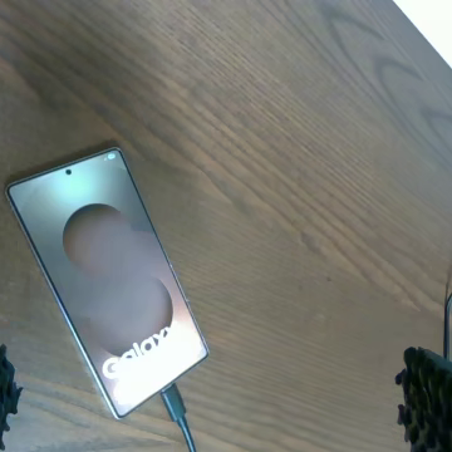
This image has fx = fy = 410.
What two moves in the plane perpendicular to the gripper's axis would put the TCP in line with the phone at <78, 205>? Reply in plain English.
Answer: Aligning the claw with the phone at <78, 205> in gripper coordinates takes 85 millimetres left and 29 millimetres down.
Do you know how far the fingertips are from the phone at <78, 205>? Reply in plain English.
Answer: Straight-line range from the fingertips to the phone at <78, 205>: 189 millimetres.
